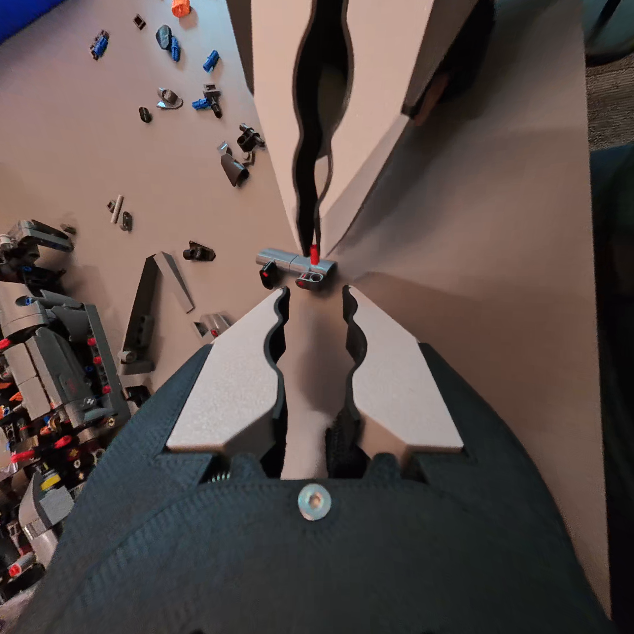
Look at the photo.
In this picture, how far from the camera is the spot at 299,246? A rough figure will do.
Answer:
The camera is 0.13 meters from the spot at 299,246.
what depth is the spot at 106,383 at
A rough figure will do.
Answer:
Roughly 0.20 meters.
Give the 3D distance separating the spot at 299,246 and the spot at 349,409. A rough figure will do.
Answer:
It comes to 0.09 meters.
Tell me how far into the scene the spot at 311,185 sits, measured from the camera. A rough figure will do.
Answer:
The depth is 0.12 meters.
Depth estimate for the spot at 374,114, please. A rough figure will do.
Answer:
0.09 meters.
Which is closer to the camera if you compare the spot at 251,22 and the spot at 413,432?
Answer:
the spot at 413,432
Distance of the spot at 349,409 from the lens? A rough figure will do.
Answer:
About 0.07 meters.
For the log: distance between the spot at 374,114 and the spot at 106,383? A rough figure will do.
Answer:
Roughly 0.24 meters.
